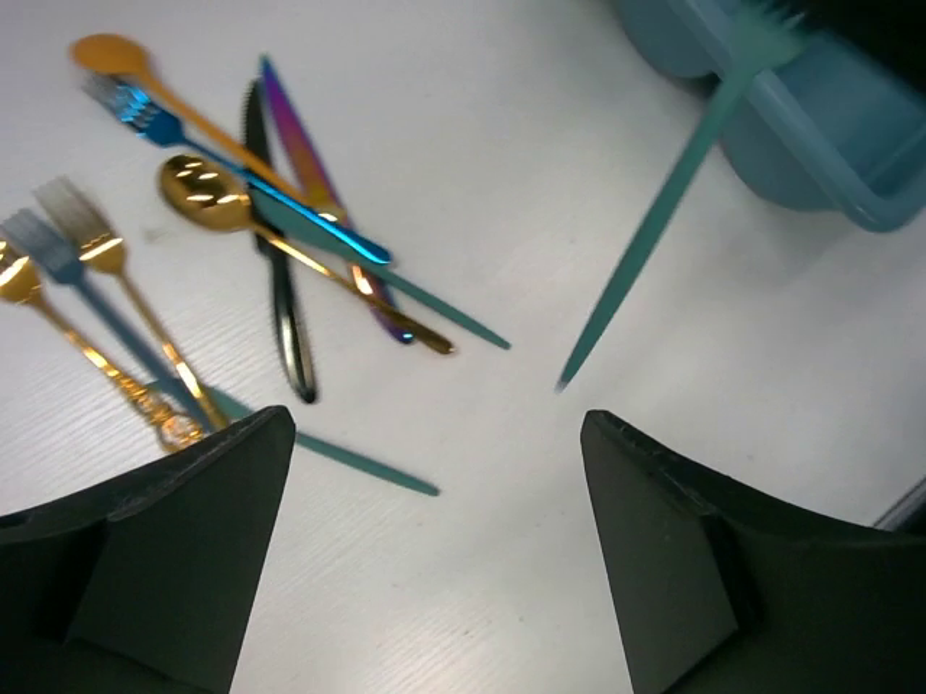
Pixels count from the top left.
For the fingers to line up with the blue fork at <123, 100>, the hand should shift 205 mm left.
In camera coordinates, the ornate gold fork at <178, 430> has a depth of 339 mm.
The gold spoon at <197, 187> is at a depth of 338 mm.
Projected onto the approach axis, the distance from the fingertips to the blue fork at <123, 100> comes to 263 mm.
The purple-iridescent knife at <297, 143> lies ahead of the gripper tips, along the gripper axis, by 258 mm.
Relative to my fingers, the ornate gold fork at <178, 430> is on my left.
